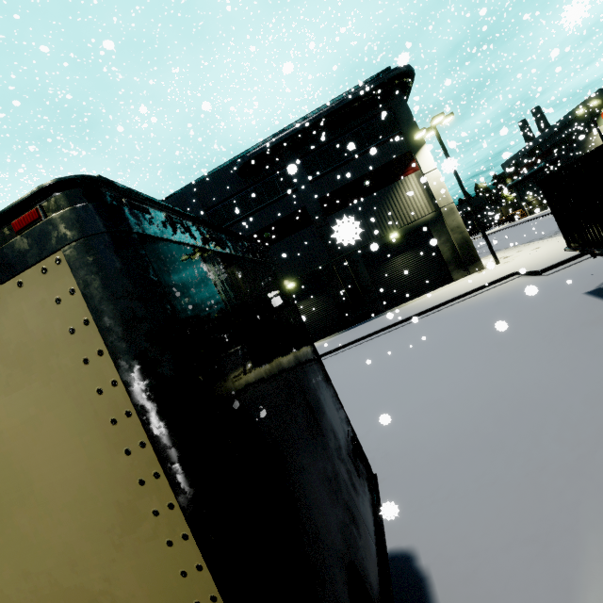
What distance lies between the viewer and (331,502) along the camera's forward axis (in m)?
1.91

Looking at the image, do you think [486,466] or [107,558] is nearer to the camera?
[107,558]

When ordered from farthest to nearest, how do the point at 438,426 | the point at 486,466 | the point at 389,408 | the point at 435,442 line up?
the point at 389,408, the point at 438,426, the point at 435,442, the point at 486,466

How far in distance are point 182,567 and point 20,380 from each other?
917 millimetres

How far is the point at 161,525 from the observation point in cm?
108

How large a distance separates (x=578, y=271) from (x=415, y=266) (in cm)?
1040

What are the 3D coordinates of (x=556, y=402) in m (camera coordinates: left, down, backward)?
(-4.23, 1.68, -5.00)

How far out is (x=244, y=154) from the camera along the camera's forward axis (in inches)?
880

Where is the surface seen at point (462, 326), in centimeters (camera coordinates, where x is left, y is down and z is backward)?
(-597, 93, -1121)

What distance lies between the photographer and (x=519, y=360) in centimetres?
690

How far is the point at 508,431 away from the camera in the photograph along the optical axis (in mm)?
4871

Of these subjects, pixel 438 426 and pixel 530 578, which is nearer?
pixel 530 578

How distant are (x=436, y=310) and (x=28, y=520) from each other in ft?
53.4

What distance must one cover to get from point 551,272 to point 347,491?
14.7m

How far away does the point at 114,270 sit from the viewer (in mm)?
1082

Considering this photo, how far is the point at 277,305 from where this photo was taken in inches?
109

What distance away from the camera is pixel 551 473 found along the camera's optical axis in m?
3.80

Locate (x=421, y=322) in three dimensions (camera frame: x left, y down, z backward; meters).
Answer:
(-5.82, 1.03, -14.61)

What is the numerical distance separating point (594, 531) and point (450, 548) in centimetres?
140

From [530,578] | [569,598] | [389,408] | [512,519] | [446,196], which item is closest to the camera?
[569,598]

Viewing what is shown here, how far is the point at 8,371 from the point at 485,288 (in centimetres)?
1740

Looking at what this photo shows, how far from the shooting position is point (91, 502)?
44.3 inches

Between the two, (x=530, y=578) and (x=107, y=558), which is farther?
(x=530, y=578)
